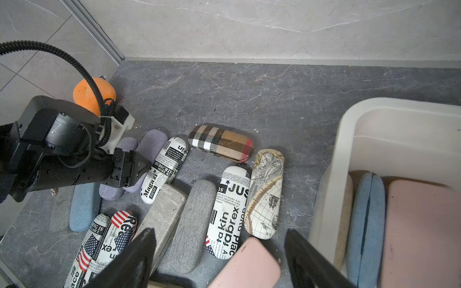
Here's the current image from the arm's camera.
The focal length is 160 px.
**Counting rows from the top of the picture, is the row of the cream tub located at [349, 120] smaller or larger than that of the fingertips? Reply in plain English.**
The row number is smaller for the cream tub located at [349, 120].

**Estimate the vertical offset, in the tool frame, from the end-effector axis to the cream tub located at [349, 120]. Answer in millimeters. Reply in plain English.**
In the end effector's frame, the vertical correction needed to align with the cream tub located at [349, 120] is 32 millimeters up.

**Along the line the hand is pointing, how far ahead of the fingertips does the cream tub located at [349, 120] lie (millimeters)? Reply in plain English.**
The fingertips would draw level with the cream tub located at [349, 120] after a forward move of 104 millimeters.

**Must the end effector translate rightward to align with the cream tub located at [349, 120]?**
yep

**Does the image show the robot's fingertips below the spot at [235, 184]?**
Yep.

